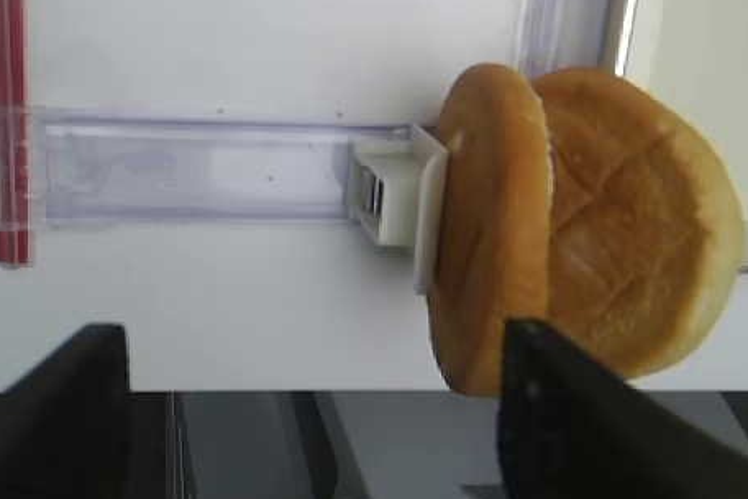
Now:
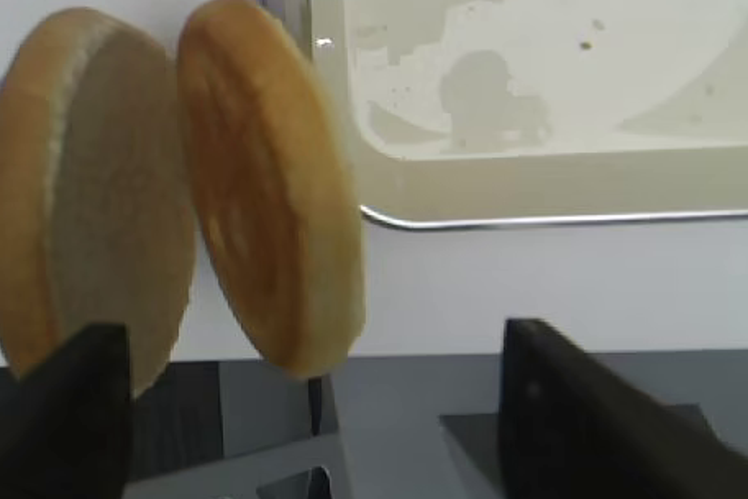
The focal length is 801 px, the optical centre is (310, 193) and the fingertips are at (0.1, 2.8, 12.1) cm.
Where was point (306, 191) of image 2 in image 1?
[715, 211]
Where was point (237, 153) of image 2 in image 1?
[606, 186]
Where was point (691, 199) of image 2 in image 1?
out of view
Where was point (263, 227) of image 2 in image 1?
[633, 246]
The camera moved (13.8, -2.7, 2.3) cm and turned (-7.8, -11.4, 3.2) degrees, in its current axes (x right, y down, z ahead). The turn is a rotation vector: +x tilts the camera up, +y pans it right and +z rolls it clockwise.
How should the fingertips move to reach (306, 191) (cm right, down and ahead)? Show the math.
In image 1: (715, 211)
Lens distortion: small
With the camera's turn undone = (715, 211) rotated by (7.8, 11.4, -3.2) degrees = (943, 65)
Disparity in x = 943 - 306 = 637 px
Pixels from centre = 943 - 310 = 633 px
Depth = (focal length × move right - pixels from centre × move ahead) / disparity = (801 × 13.8 - 633 × 2.3) / 637 = (11053.8 - 1455.9) / 637 = 9597.9 / 637 = 15.1 cm
Right of the camera = (x - centre x) × depth / focal length = (306 - 310) × 15.1 / 801 = -0.1 cm
Down from the camera = (y - centre y) × depth / focal length = (191 - 193) × 15.1 / 801 = 0.0 cm
Offset = (right, down, depth) - fingertips = (-0.1, 0.0, 15.1) - (0.1, 2.8, 12.1) = (-0.2, -2.8, 3.0) cm
Would the fingertips close on that exact spot? no
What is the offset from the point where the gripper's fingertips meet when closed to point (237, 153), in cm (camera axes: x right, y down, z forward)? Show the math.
In image 1: (606, 186)
Lens distortion: small
With the camera's turn undone = (606, 186) rotated by (7.8, 11.4, -3.2) degrees = (806, 46)
Disparity in x = 806 - 237 = 569 px
Pixels from centre = 806 - 310 = 496 px
Depth = (focal length × move right - pixels from centre × move ahead) / disparity = (801 × 13.8 - 496 × 2.3) / 569 = (11053.8 - 1140.8) / 569 = 9913 / 569 = 17.4 cm
Right of the camera = (x - centre x) × depth / focal length = (237 - 310) × 17.4 / 801 = -1.6 cm
Down from the camera = (y - centre y) × depth / focal length = (153 - 193) × 17.4 / 801 = -0.9 cm
Offset = (right, down, depth) - fingertips = (-1.6, -0.9, 17.4) - (0.1, 2.8, 12.1) = (-1.7, -3.7, 5.3) cm
Would the fingertips close on that exact spot? no
